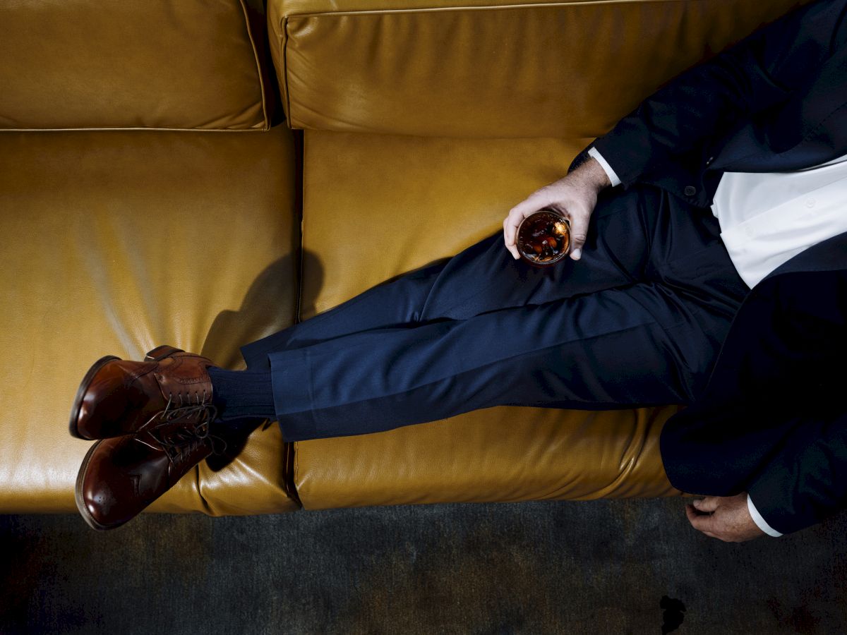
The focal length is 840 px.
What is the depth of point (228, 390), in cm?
146.4
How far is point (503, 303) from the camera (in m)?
1.483
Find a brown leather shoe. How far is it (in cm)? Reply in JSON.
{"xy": [140, 467], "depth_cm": 141.7}
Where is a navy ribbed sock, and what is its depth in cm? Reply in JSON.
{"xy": [241, 394], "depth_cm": 146.5}
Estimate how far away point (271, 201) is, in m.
1.613
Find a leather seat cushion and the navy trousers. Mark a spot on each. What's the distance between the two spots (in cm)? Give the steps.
Leather seat cushion: at (416, 236), depth: about 159.8 cm
Navy trousers: at (519, 327), depth: about 143.2 cm
Offset across the image: about 24.8 cm
Depth offset = 159.8 - 143.2 = 16.6 cm
Distance = sqrt(offset across the image^2 + depth offset^2) = sqrt(24.8^2 + 16.6^2) = 29.8 cm
